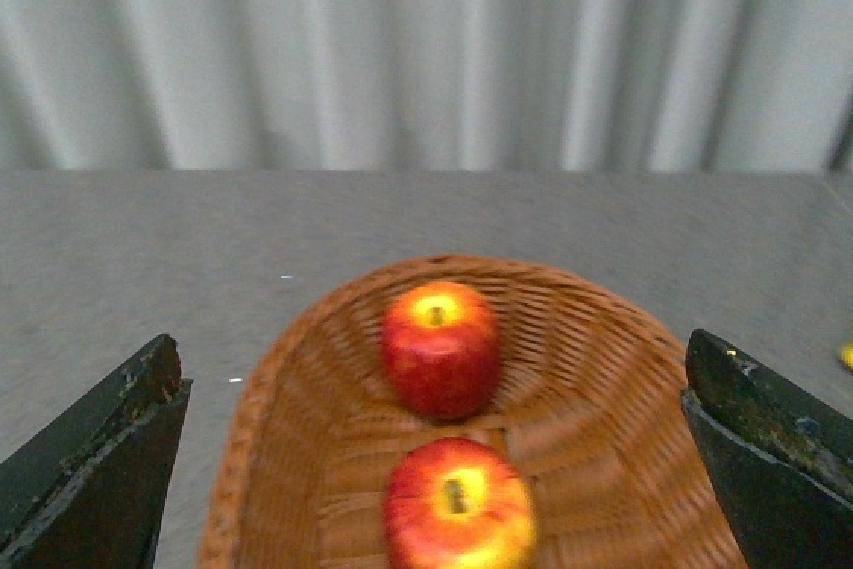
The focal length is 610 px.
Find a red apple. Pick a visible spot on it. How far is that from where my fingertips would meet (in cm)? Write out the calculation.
Where the fingertips would meet: at (419, 341), depth ≈ 10.2 cm
Red apple: at (439, 330), depth ≈ 32.1 cm
Forward = object depth − fingertip depth = 32.1 − 10.2 = 21.9 cm
Right of the fingertips ≈ 3.0 cm
Down from the fingertips ≈ 4.0 cm
Total distance = √(forward² + right² + down²) = √(21.9² + 3.0² + 4.0²) = 22.5 cm
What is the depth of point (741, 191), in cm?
55.7
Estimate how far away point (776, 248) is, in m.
0.48
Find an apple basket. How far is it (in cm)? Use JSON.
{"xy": [585, 416], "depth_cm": 34.7}
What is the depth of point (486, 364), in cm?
32.2
